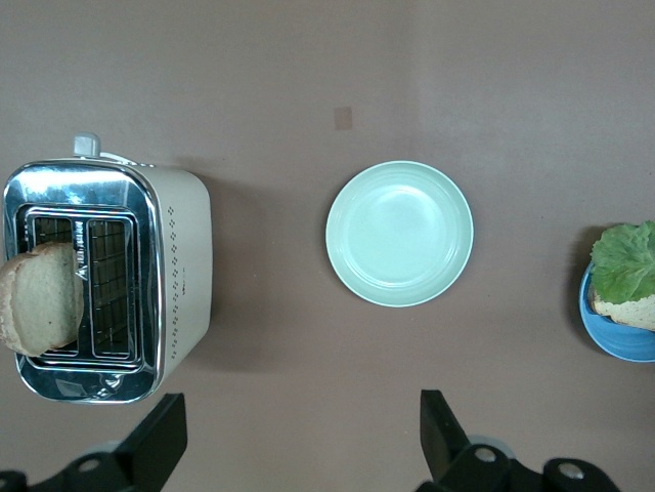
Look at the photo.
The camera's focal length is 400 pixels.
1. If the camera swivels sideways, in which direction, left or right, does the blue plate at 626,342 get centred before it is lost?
right
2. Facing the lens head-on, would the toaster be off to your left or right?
right
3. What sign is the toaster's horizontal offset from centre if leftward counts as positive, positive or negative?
positive
